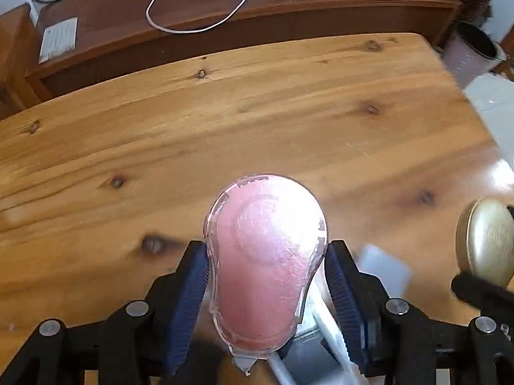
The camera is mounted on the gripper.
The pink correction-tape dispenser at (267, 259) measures 4.1 cm across.
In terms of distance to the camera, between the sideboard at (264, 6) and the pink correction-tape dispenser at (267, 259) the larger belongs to the sideboard.
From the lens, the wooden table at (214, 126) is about 28.9 cm away.
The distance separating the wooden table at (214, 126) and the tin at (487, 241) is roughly 24.4 cm.
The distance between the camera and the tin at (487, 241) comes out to 11.9 cm.
